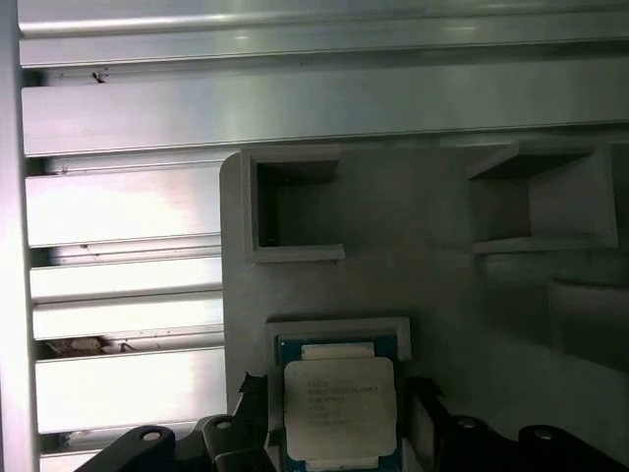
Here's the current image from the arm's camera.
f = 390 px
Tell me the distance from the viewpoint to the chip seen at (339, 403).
0.149 m
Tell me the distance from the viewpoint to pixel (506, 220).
0.169 m
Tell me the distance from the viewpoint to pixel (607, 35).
0.182 m
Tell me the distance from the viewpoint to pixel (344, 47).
0.177 m
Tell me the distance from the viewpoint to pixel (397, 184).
0.168 m
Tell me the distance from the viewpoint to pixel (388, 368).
0.151 m
